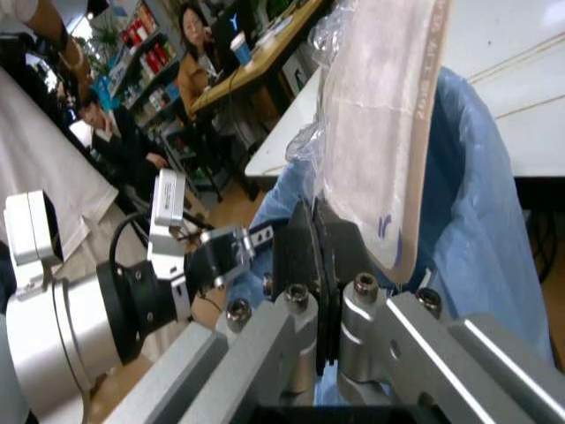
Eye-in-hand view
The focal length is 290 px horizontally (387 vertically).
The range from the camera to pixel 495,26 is 36.4cm.
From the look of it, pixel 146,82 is 283.8cm from the camera.
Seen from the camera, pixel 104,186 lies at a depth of 87.7cm.
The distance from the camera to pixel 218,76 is 202.9cm.
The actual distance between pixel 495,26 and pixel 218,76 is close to 189.1cm.
